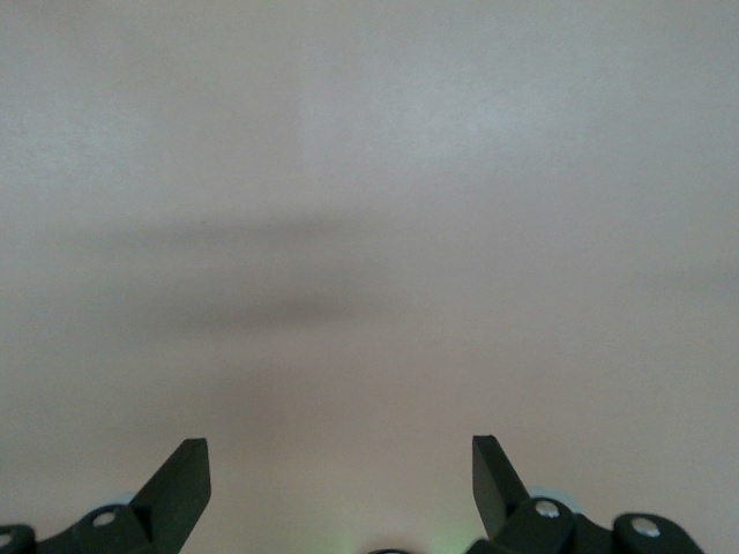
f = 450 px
As far as I can tell, the spot at <433, 405> is 24.2 inches from the camera.
Going straight from the spot at <433, 405> to the spot at <315, 216> covers 11.9 inches.
In camera coordinates, the spot at <407, 179> has a depth of 21.2 inches.
Measured from the camera, the spot at <315, 216> is 21.7 inches away.
The distance between the camera and the spot at <682, 504> comes out to 25.6 inches.
